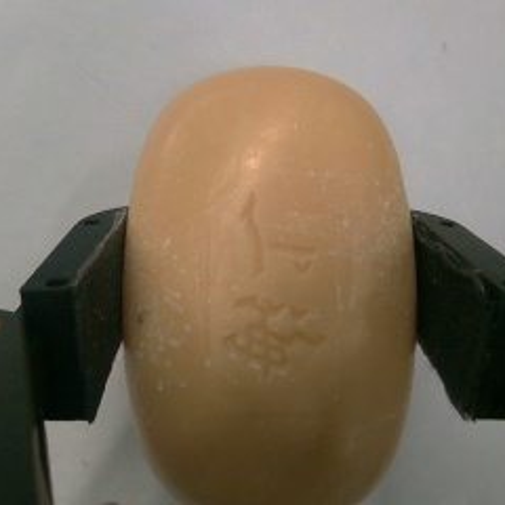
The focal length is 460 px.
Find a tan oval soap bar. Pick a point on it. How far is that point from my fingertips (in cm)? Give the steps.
Where the fingertips would meet: at (256, 232), depth: about 10.8 cm
Tan oval soap bar: at (270, 268), depth: about 7.9 cm
Ahead = object depth - fingertip depth = 7.9 - 10.8 = -2.9 cm
Right of the fingertips: about 0.1 cm
Down from the fingertips: about 0.7 cm
Total distance = sqrt(ahead^2 + right^2 + down^2) = sqrt((-2.9)^2 + 0.1^2 + 0.7^2) = 3.0 cm
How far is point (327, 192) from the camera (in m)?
0.083
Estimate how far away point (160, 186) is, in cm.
8.9
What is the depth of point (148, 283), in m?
0.086
